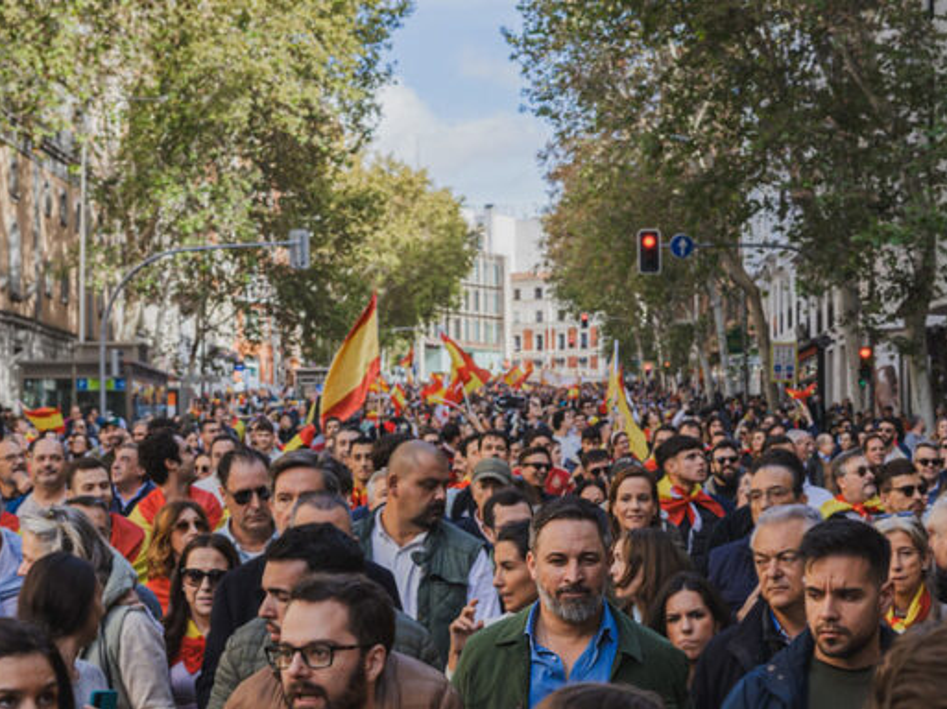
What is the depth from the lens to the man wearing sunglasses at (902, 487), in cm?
1073.4
